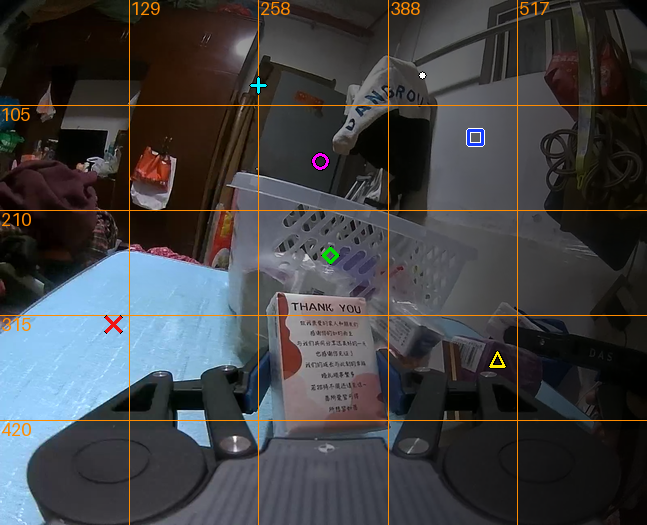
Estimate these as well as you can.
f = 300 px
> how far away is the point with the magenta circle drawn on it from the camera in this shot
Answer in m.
2.65 m
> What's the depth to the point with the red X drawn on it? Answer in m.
0.19 m
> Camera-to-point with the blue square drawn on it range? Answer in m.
1.03 m
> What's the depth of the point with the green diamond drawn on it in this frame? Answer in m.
0.27 m
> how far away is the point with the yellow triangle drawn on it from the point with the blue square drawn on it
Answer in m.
1.21 m
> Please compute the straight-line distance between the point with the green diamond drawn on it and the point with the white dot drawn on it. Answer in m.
1.82 m
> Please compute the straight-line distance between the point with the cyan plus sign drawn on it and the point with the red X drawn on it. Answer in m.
3.00 m
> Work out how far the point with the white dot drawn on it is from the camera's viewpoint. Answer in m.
1.43 m
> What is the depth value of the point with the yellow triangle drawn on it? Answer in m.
0.17 m
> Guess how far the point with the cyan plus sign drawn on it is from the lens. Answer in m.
2.39 m
